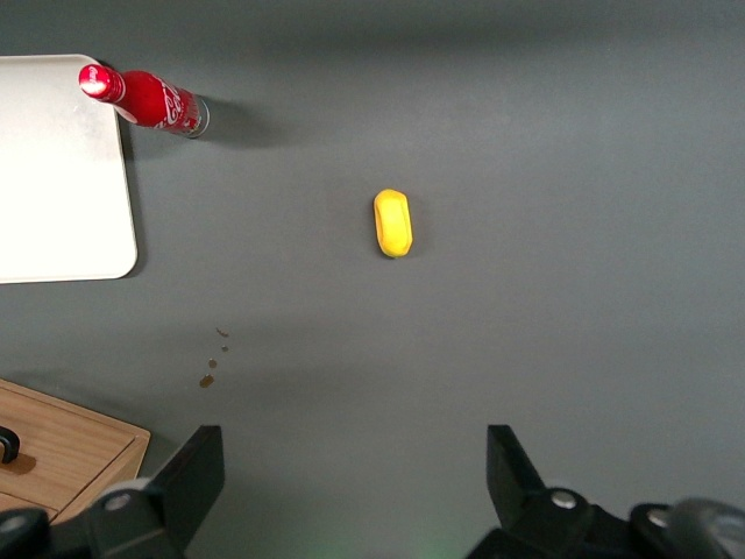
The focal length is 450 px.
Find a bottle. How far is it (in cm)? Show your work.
Location: (143, 98)
Edges: (135, 123), (151, 74)
Size in the image = sqrt((151 - 135)^2 + (123 - 74)^2) = 52 px
Physical size ≈ 5.0 cm
Distance = focal length * physical size / size in the image = 450 * 5.0 / 52 = 43.3 cm
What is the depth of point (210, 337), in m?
0.600
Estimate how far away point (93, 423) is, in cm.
59.3
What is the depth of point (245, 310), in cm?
59.4
